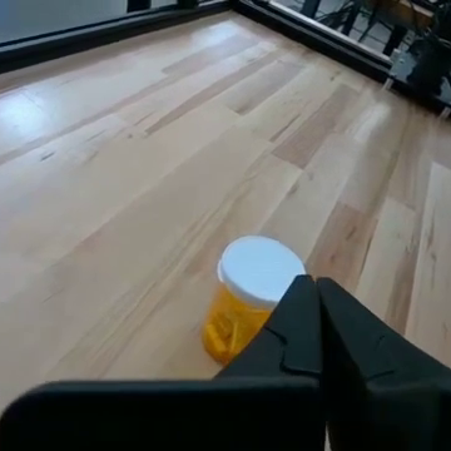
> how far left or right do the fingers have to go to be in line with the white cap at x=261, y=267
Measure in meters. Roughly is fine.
0.02 to the left
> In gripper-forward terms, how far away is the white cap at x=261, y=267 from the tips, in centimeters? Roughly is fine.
9
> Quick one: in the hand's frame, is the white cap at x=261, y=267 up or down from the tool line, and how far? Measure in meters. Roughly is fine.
0.03 down
